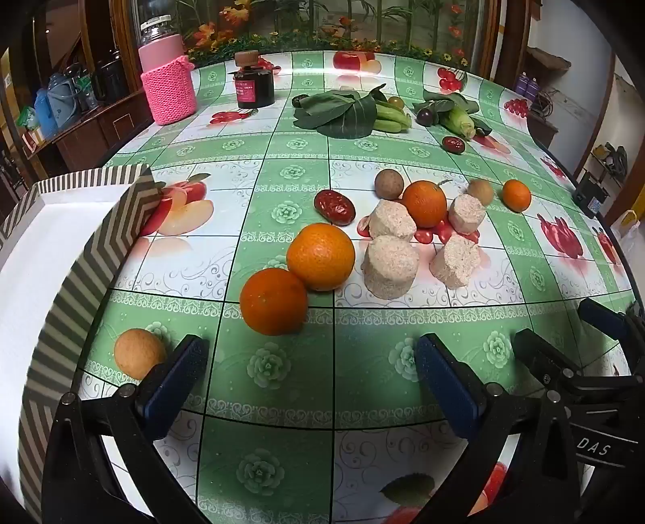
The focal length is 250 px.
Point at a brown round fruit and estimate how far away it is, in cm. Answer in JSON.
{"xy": [388, 184], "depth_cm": 16.0}
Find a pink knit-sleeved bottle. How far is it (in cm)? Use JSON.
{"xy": [167, 81], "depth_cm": 23.8}
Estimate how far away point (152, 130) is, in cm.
29.2
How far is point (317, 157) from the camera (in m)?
0.209
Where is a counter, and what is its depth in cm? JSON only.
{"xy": [290, 403], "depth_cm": 9.6}
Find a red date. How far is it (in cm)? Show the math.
Location: (335, 206)
Endpoints: (317, 193), (352, 221)
Size in pixels = sqrt((352 - 317)^2 + (221 - 193)^2) = 45 px
Actual size: about 2.9 cm
Depth = focal length * actual size / size in pixels = 250 * 2.9 / 45 = 16.1 cm
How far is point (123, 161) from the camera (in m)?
0.236
